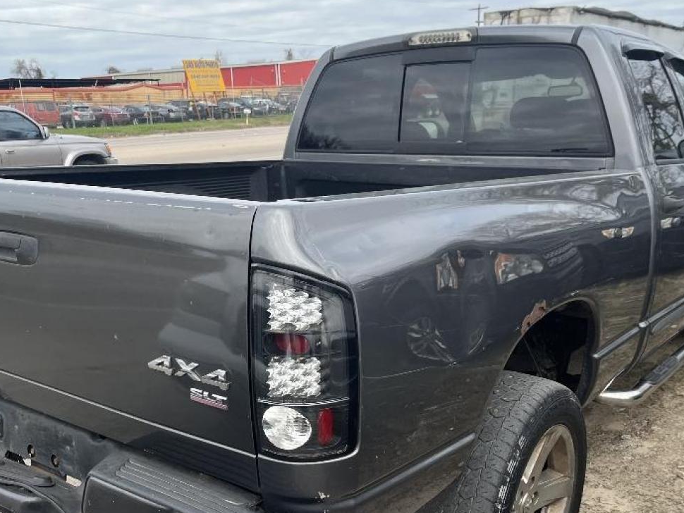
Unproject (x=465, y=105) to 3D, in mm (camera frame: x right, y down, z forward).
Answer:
(580, -712, 3579)

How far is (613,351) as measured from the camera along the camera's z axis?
9.93 feet

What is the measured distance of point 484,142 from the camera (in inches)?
139

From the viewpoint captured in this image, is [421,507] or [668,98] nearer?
[421,507]

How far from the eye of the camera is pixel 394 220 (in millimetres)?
1896

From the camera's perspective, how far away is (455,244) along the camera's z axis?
1.99 metres

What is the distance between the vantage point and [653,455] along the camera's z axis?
3.72 m

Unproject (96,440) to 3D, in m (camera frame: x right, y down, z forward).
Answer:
(-0.69, 0.52, 2.11)

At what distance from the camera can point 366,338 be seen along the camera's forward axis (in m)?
1.70

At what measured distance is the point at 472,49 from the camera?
3552 millimetres

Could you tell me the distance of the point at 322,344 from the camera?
1.67 metres

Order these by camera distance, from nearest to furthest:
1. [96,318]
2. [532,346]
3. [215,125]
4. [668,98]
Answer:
[96,318], [532,346], [668,98], [215,125]

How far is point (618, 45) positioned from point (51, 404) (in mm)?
2762

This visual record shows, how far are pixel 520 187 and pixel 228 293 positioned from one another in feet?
3.70

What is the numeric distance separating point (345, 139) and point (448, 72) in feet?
2.27

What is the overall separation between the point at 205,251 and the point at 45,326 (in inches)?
26.3

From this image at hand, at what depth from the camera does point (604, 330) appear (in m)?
2.88

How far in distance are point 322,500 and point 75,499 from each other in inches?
30.8

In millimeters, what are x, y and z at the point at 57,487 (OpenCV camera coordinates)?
(-820, 668, 2150)

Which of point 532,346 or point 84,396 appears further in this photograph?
point 532,346

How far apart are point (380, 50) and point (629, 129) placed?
1359 mm

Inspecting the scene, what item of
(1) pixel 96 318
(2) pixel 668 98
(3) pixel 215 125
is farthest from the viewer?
(3) pixel 215 125

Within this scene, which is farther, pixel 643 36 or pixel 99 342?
pixel 643 36
